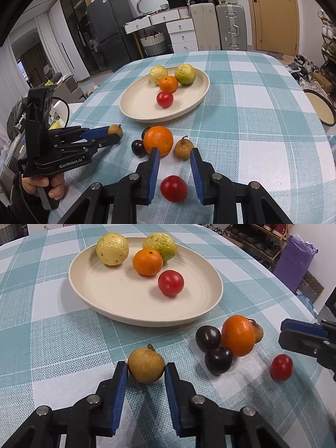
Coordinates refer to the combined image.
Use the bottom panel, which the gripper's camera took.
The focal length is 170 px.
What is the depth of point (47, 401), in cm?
12.7
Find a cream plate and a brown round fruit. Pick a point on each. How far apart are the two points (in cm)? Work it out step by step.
Cream plate: at (123, 304), depth ≈ 21.8 cm
Brown round fruit: at (146, 369), depth ≈ 13.2 cm
Gap across the image ≈ 6.7 cm
Depth gap = 21.8 - 13.2 = 8.6 cm
Total distance = √(gap across the image² + depth gap²) = √(6.7² + 8.6²) = 10.9 cm
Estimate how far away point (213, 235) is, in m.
0.526
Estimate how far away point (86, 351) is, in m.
0.171
